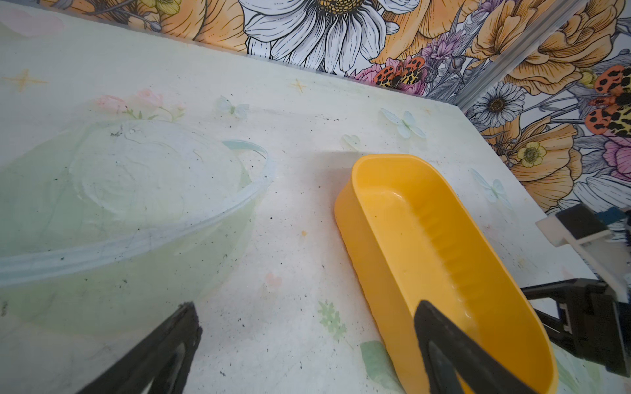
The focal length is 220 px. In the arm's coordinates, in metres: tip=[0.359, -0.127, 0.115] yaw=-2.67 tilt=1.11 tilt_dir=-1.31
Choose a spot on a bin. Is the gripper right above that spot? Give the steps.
Bin: pixel (427, 239)
Where the gripper would land: (257, 333)
Gap right in the picture: about 0.226 m
Gap up in the picture: about 0.111 m
Picture right, in the arm's axes = (cos(yaw), sin(yaw)) = (cos(-2.67), sin(-2.67)) = (-0.891, -0.454)
Picture up, in the arm's axes = (-sin(yaw), cos(yaw)) = (0.454, -0.891)
Move = gap right * picture right + gap up * picture up = 0.226 * (-0.891, -0.454) + 0.111 * (0.454, -0.891) = (-0.151, -0.202) m
New position = tip + move = (0.359, -0.127) + (-0.151, -0.202) = (0.208, -0.329) m
Distance to move = sqrt((-0.151)^2 + (-0.202)^2) = 0.252 m
Lined up (within 0.02 m)? 0.252 >= 0.02, so no
